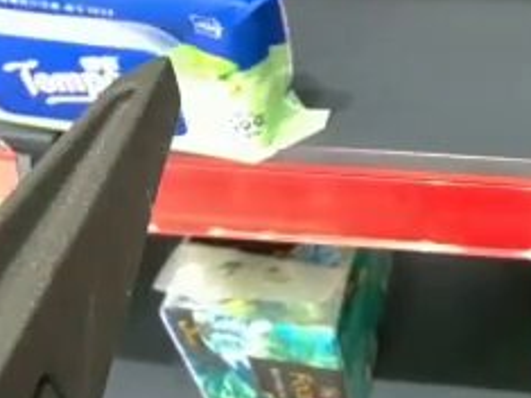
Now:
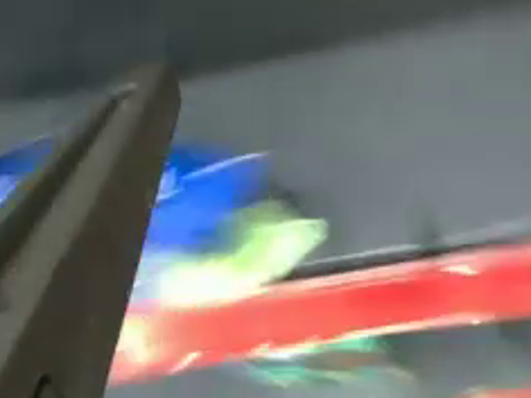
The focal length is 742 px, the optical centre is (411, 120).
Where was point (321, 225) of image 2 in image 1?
[335, 114]
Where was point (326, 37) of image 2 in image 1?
out of view
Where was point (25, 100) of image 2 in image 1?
out of view
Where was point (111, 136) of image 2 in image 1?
on the gripper
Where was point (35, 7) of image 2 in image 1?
out of view
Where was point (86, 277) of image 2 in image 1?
on the gripper
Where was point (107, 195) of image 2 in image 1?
on the gripper
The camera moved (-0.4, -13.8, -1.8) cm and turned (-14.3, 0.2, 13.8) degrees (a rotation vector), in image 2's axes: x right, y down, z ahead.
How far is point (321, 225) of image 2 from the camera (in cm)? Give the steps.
Match in image 1: (335, 114)
Lens distortion: small
Corrected for the turn = (335, 114) rotated by (14.3, -0.2, -13.8) degrees = (308, -54)
Disparity in y = -54 - 225 = -279 px
Pixels from centre = -54 - 120 = -174 px
Depth = (focal length · move down - pixels from centre · move ahead) / disparity = (742 · (-13.8) - (-174) · (-1.8)) / (-279) = (-10239.6 - 313.2) / (-279) = -10552.8 / (-279) = 37.8 cm
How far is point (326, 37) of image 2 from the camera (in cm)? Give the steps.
Match in image 1: out of view, so can't triangulate
Estimated depth ≈ 44.3 cm
